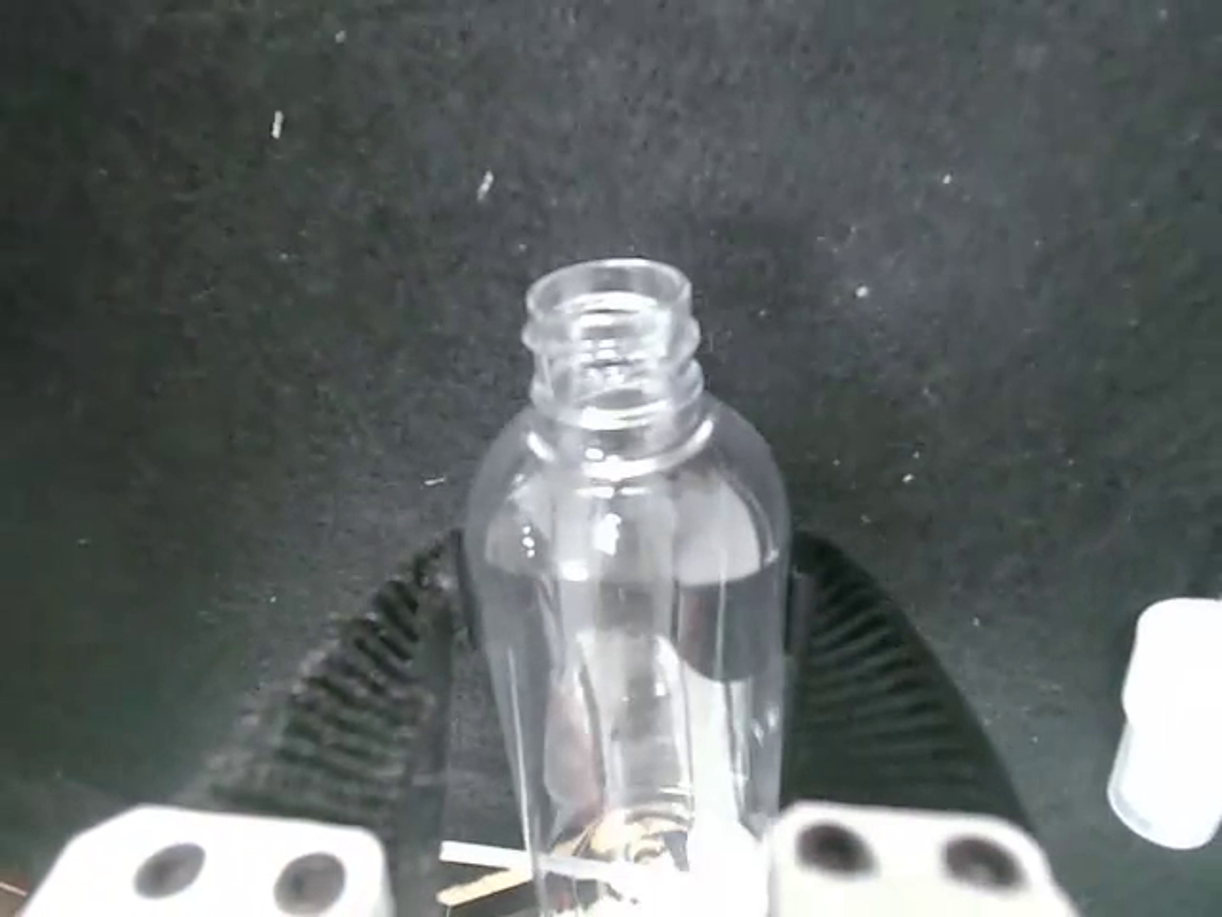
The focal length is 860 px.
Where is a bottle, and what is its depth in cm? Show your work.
Pixel: (625, 535)
Endpoints: (472, 587), (783, 587)
Span in pixels = 783 - 472 = 311 px
True span ≈ 4.3 cm
Distance = focal length · true span / span in pixels = 860 · 4.3 / 311 = 11.9 cm
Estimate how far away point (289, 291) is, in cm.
12.8
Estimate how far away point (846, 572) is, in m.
0.119
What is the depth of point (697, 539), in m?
0.113
